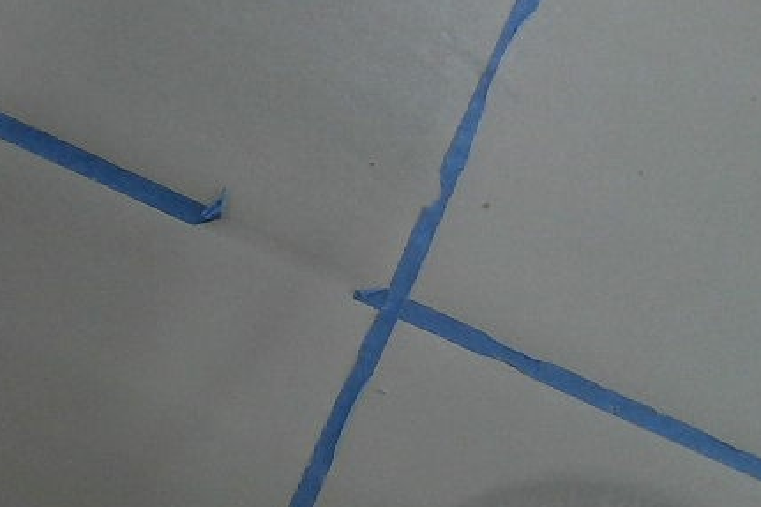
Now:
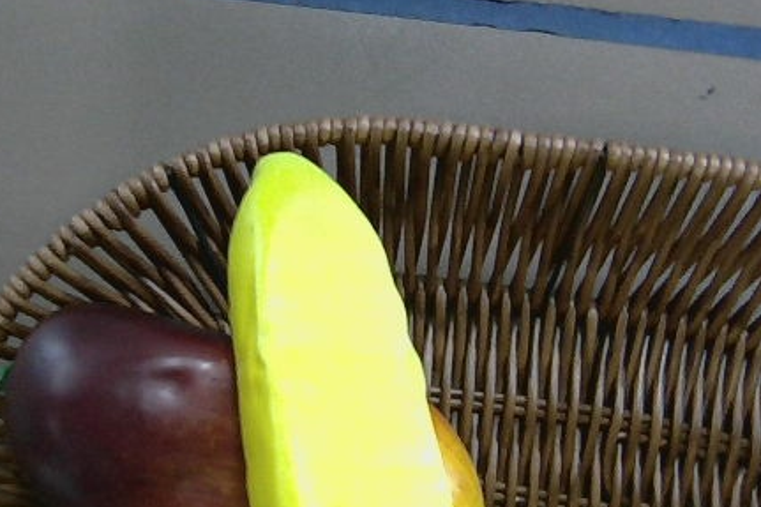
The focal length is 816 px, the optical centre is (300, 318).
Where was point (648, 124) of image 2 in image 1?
out of view
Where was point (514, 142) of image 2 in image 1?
out of view
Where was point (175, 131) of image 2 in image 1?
[514, 478]
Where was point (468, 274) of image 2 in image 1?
out of view
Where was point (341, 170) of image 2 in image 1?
out of view
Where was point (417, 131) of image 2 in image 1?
out of view
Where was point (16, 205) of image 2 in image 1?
[398, 499]
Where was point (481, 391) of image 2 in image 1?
out of view
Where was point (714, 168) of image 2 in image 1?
out of view
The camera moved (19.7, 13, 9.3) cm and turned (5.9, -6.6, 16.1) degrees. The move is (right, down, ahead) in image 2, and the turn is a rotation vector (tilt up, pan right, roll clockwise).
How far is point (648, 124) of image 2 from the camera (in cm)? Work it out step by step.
In image 1: out of view, so can't triangulate
Depth by eye ≈ 24.7 cm
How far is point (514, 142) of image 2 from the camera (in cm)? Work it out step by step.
In image 1: out of view, so can't triangulate
Depth by eye ≈ 20.1 cm
